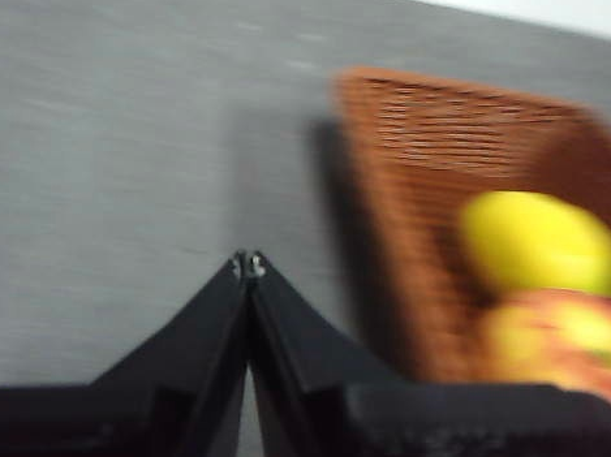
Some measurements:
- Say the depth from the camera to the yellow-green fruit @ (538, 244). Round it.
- About 0.27 m from the camera.
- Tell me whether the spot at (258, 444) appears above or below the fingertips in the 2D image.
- The spot at (258, 444) appears below the fingertips in the 2D image.
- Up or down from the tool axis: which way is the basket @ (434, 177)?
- In the gripper's frame, pointing straight at the basket @ (434, 177) requires the gripper to move down.
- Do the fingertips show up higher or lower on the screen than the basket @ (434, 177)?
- The fingertips are lower in the photo.
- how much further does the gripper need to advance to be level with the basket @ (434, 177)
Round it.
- Looks like 0.26 m.
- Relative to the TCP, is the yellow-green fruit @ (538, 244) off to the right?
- yes
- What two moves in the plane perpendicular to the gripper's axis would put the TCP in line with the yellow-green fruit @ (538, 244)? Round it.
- The gripper should go 0.13 m to the right and 0.07 m down.
